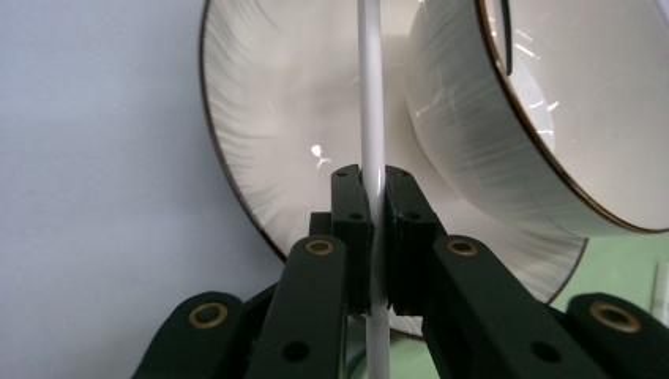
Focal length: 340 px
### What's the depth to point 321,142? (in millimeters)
137 mm.

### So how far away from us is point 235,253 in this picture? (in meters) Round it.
Roughly 0.12 m.

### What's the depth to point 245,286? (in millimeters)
About 121 mm from the camera.

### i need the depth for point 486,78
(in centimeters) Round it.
Roughly 8 cm from the viewpoint.

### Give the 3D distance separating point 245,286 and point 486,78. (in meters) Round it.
About 0.10 m, straight-line.

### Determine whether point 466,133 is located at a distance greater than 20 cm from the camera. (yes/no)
no

